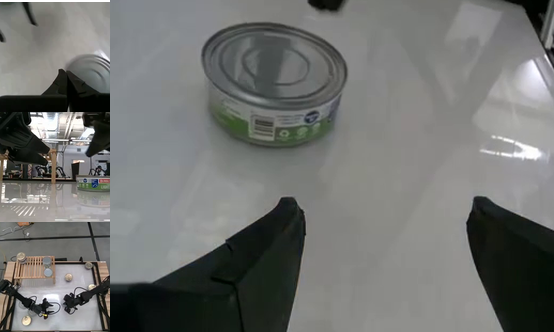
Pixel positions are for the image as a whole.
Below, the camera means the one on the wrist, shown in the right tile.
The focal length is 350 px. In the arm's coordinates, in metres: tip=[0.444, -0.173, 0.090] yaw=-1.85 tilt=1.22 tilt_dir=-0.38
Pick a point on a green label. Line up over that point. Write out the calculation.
Green label: at (237, 124)
Going straight down, the gripper lands at: (334, 310)
Error right in the image ≈ -0.065 m
Error up in the image ≈ 0.088 m
Image right, in the arm's axes = (cos(yaw), sin(yaw)) = (cos(-1.85), sin(-1.85)) = (-0.276, -0.961)
Image up, in the arm's axes = (-sin(yaw), cos(yaw)) = (0.961, -0.276)
Move = error right × image right + error up × image up = -0.065 × (-0.276, -0.961) + 0.088 × (0.961, -0.276) = (0.103, 0.038) m
Goal = tip + move = (0.444, -0.173) + (0.103, 0.038) = (0.547, -0.135) m
Distance to move = √(0.103² + 0.038²) = 0.110 m
Lined up to begin with (within 0.02 m)? 0.110 ≥ 0.02, so no
